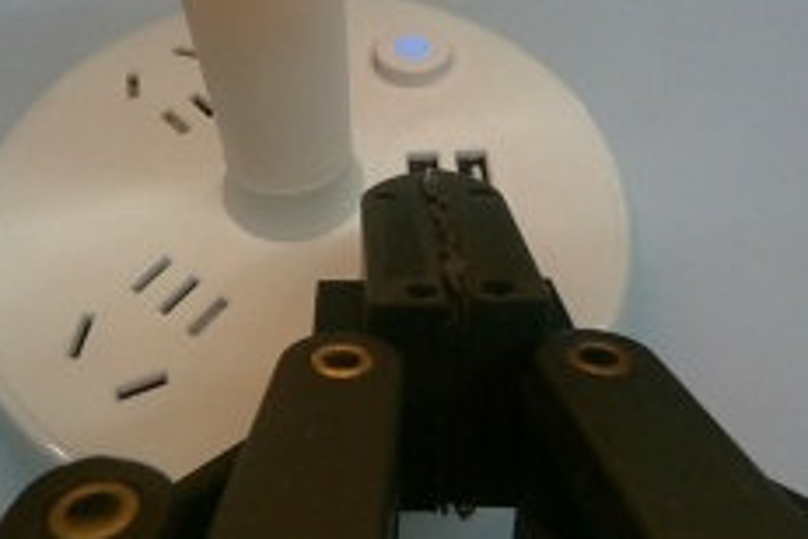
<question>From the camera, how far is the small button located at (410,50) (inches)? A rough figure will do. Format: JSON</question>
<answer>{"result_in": 6}</answer>
